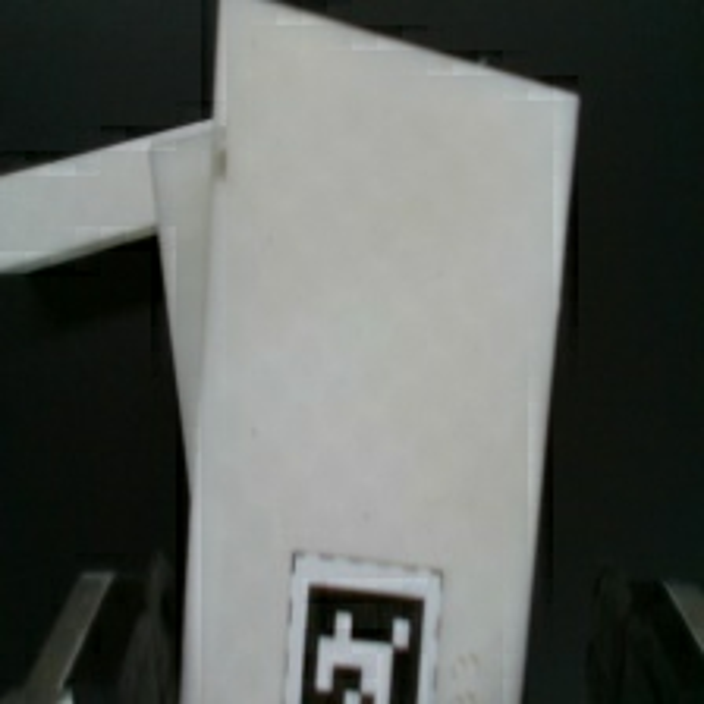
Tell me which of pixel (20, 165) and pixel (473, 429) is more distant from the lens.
pixel (20, 165)

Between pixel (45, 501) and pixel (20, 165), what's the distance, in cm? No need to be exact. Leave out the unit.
9

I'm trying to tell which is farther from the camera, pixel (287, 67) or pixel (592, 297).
pixel (592, 297)

